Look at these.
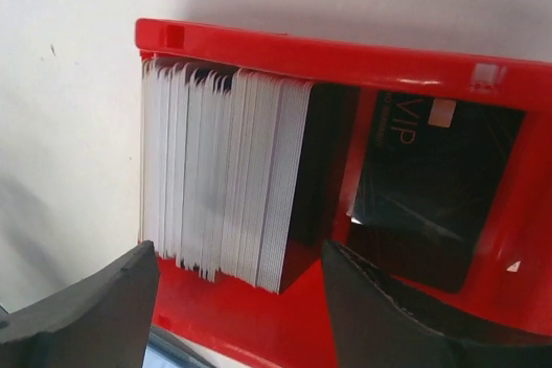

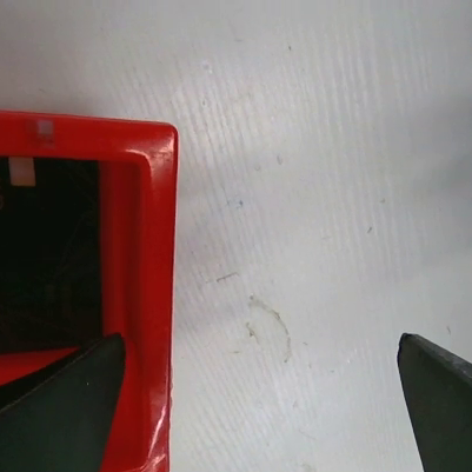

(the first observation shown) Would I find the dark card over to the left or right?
right
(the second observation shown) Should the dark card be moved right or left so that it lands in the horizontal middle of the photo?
right
